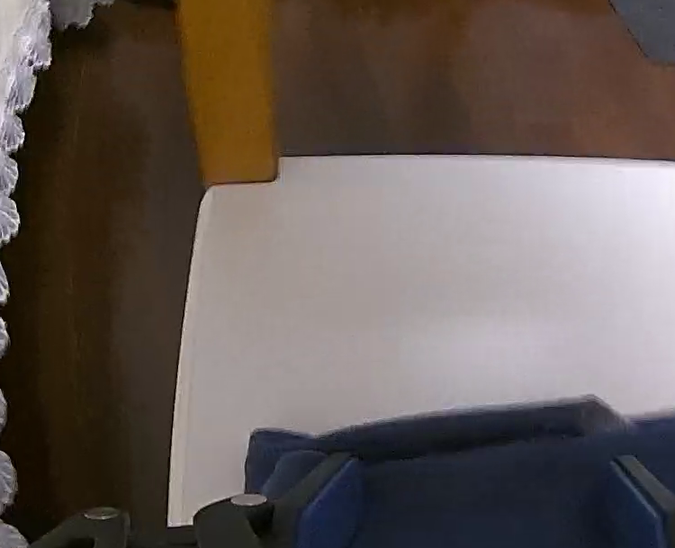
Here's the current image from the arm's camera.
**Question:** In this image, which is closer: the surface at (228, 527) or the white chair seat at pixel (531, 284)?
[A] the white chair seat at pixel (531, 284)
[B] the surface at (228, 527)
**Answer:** [B] the surface at (228, 527)

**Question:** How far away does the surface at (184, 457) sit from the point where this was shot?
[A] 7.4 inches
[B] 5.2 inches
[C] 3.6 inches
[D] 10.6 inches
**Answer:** [A] 7.4 inches

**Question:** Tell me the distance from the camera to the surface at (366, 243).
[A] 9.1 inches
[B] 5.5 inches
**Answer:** [A] 9.1 inches

